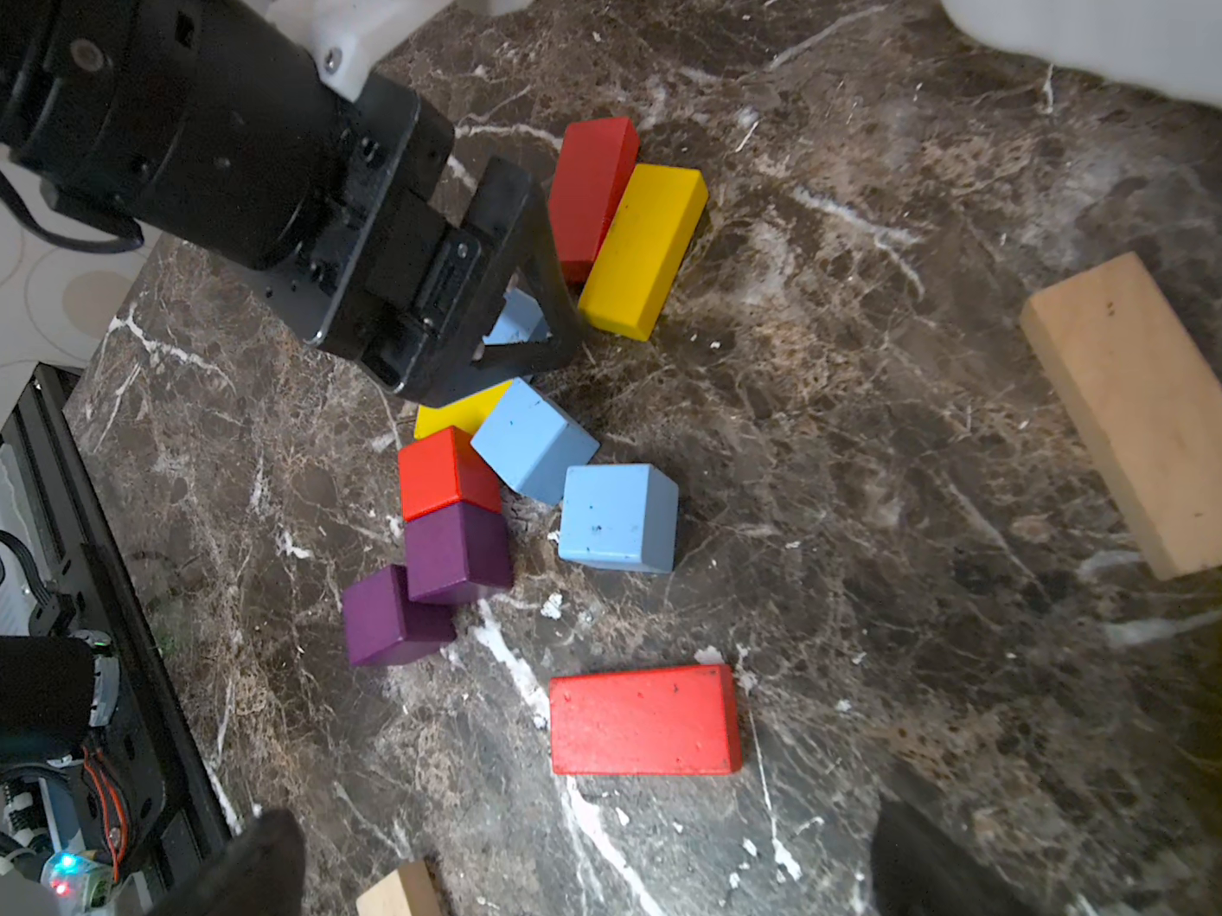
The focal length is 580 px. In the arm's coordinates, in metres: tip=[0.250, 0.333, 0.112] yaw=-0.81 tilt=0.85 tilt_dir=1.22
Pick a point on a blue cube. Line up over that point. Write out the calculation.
Blue cube: pixel (532, 434)
Spot straight below the gripper: (721, 770)
Offset right in the picture ~ -0.057 m
Offset up in the picture ~ 0.101 m
Picture right, in the arm's axes = (cos(yaw), sin(yaw)) = (cos(-0.81), sin(-0.81)) = (0.689, -0.724)
Picture up, in the arm's axes = (-sin(yaw), cos(yaw)) = (0.724, 0.689)
Move = offset right * picture right + offset up * picture up = -0.057 * (0.689, -0.724) + 0.101 * (0.724, 0.689) = (0.034, 0.111) m
New position = tip + move = (0.250, 0.333) + (0.034, 0.111) = (0.284, 0.444) m
Length of the move = sqrt(0.034**2 + 0.111**2) = 0.116 m
Lined up before the move (within 0.02 m)? 0.116 >= 0.02, so no
